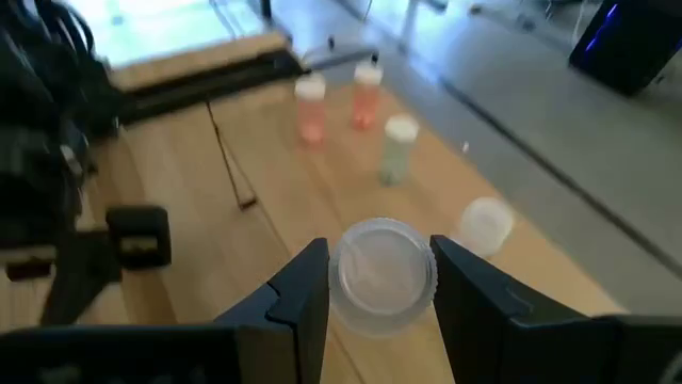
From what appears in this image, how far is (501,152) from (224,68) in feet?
5.04

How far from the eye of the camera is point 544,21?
2712 millimetres

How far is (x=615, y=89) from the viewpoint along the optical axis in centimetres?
219.3

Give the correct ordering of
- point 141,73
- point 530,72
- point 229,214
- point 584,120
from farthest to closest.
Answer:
point 530,72
point 584,120
point 141,73
point 229,214

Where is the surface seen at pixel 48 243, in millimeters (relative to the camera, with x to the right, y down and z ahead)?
(-217, 37, 247)

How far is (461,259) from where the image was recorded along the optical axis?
8.7 cm

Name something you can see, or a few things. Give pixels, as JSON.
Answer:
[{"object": "clear white-capped bottle", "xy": [380, 274]}]

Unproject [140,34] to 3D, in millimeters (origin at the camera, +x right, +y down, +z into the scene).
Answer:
(-1322, -1002, 2171)

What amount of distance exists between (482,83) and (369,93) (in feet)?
6.77

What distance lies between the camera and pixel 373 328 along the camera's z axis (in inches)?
3.83

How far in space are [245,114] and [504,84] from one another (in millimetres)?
2170

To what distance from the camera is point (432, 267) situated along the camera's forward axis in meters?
0.09

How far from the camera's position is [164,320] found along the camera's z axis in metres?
0.37

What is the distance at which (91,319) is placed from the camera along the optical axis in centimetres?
36.8

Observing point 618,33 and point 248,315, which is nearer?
point 248,315

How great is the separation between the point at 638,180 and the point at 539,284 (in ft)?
6.42

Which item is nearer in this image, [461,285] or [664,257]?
[461,285]

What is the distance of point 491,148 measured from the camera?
179.1 cm
